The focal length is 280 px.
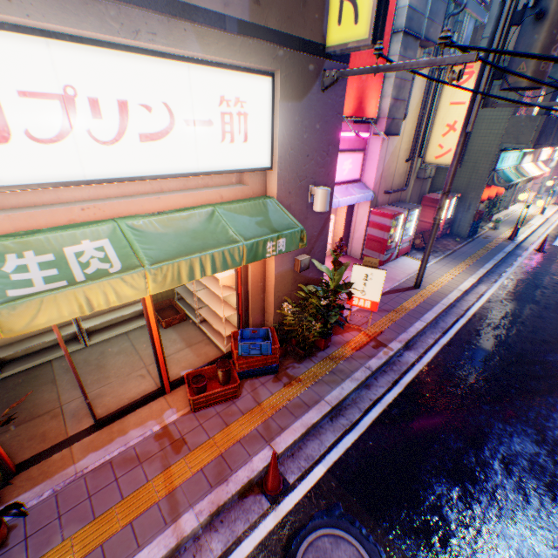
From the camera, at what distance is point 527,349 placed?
287 inches

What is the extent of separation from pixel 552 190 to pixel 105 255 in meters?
25.7

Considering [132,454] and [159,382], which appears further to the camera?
[159,382]

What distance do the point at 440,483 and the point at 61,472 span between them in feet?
19.1

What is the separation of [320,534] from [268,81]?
647 centimetres

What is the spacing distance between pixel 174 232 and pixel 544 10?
27.2 ft

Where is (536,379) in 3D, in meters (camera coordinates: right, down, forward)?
(5.89, 2.30, 6.38)

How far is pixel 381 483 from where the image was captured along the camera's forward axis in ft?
14.4

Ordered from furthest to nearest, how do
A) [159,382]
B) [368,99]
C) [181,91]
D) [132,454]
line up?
1. [368,99]
2. [159,382]
3. [132,454]
4. [181,91]

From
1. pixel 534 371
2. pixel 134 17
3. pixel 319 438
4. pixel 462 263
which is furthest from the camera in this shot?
pixel 462 263

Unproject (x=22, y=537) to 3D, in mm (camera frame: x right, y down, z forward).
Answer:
(-3243, 3265, 3523)

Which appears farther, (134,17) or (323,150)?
(323,150)

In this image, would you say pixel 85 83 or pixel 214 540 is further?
pixel 214 540

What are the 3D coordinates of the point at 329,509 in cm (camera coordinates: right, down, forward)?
(73, 336, 406)

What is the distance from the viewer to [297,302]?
6.59 metres

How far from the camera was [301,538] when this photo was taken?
377 cm

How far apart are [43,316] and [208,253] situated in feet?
5.81

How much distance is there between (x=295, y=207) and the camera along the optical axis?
5328mm

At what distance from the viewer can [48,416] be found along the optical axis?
4.97 metres

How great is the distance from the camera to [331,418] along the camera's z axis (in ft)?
17.5

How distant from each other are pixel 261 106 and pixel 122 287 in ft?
10.7

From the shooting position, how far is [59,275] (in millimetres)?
2887

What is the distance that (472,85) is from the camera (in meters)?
9.41
